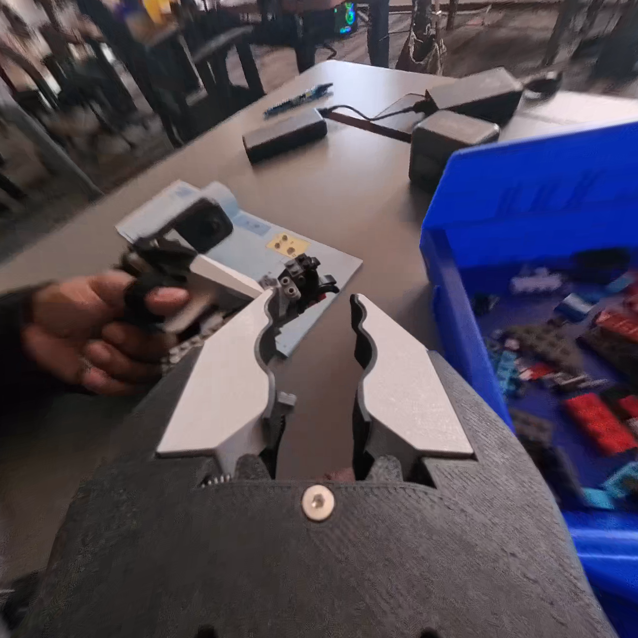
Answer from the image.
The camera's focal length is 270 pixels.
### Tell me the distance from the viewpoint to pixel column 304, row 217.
33.3 centimetres

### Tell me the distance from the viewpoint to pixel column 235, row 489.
5.2 centimetres

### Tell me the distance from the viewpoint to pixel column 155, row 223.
39.1 centimetres

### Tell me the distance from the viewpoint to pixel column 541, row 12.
237.4 centimetres

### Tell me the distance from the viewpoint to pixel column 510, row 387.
18.4 centimetres

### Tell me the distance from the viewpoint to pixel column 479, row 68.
211.0 centimetres

